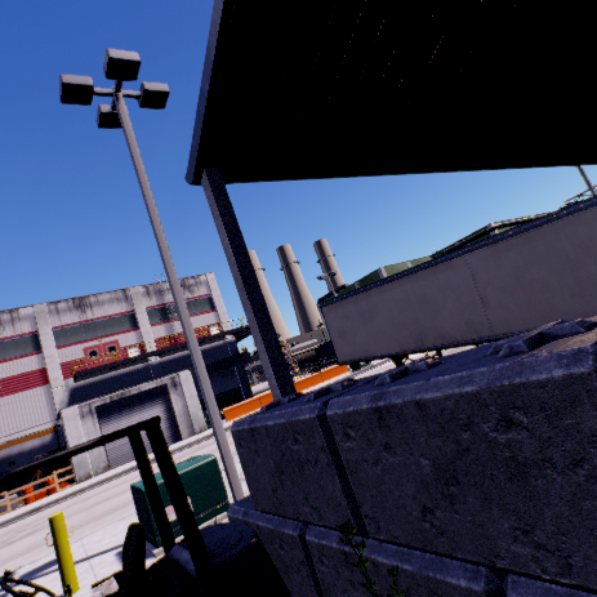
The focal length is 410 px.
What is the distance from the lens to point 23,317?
118ft

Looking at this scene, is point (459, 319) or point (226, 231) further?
point (459, 319)

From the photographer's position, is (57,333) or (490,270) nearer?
(490,270)

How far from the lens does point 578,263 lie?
9.64 meters

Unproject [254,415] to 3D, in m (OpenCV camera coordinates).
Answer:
(-0.45, 1.20, 4.36)

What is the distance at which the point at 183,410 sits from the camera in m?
32.2

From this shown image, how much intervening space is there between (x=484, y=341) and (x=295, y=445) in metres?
10.2

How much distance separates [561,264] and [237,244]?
8259 millimetres

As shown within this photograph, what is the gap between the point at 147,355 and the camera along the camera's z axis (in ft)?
121

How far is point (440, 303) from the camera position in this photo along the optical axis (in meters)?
13.1

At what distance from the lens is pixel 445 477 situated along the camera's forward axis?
2.24m

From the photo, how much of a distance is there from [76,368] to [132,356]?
15.0 ft

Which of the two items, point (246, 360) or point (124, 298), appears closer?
point (124, 298)

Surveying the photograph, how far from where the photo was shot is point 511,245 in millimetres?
10838

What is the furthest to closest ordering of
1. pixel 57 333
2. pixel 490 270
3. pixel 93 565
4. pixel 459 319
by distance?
pixel 57 333, pixel 459 319, pixel 490 270, pixel 93 565

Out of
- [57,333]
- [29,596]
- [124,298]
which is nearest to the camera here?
[29,596]

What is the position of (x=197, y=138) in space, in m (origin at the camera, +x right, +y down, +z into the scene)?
(-1.46, -2.34, 5.90)

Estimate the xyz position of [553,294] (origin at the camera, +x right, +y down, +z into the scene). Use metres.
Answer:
(6.40, -0.12, 10.26)

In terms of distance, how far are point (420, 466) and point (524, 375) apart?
0.90 meters

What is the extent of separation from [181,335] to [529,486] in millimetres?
42201

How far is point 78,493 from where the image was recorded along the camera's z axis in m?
23.8

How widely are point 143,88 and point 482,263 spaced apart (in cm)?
1012

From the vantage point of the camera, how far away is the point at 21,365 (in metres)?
34.8
